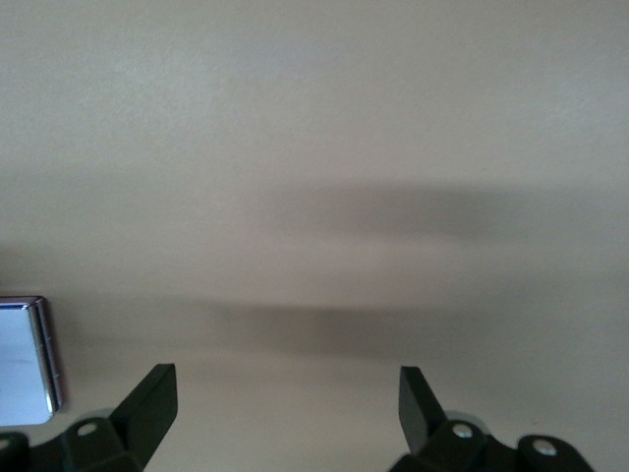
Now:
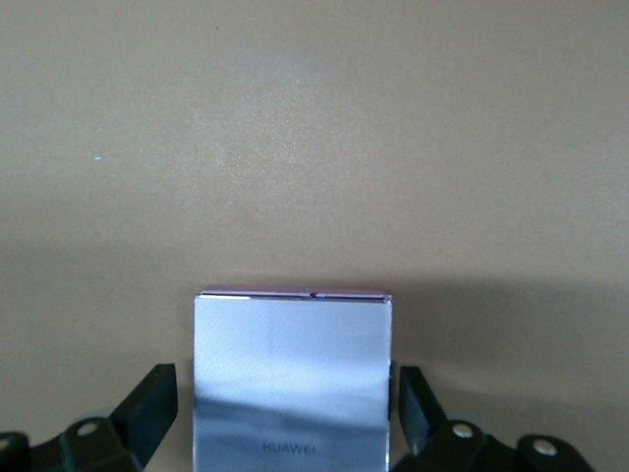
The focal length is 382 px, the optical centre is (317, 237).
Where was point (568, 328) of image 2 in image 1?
[147, 316]
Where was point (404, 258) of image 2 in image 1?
[48, 280]
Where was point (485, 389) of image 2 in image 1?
[108, 351]
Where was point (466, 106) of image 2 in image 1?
[66, 185]
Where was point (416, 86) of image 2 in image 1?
[33, 172]
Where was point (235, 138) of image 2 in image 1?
out of view
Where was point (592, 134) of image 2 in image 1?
[143, 201]
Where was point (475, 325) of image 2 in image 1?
[96, 317]
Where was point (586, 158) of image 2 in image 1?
[142, 217]
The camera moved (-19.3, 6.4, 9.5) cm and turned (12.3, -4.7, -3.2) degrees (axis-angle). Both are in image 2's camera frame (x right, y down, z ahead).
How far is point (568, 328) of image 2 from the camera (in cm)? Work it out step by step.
Same point in image 1: (147, 316)
Lens distortion: small
Without the rotation = (147, 316) rotated by (-12.3, 4.7, 3.2) degrees = (167, 393)
Parallax in x = 167 − 568 = -401 px
Pixels from centre = 167 − 317 = -150 px
Depth = (focal length × move right − pixels from centre × move ahead) ÷ parallax = (382 × (-19.3) − (-150) × 9.5) ÷ (-401) = (-7372.6 − (-1425)) ÷ (-401) = -5947.6 ÷ (-401) = 14.8 cm
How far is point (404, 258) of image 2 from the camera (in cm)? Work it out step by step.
Same point in image 1: (48, 280)
Lens distortion: small
Without the rotation = (48, 280) rotated by (-12.3, 4.7, 3.2) degrees = (78, 347)
Parallax in x = 78 − 404 = -326 px
Pixels from centre = 78 − 317 = -239 px
Depth = (focal length × move right − pixels from centre × move ahead) ÷ parallax = (382 × (-19.3) − (-239) × 9.5) ÷ (-326) = (-7372.6 − (-2270.5)) ÷ (-326) = -5102.1 ÷ (-326) = 15.7 cm
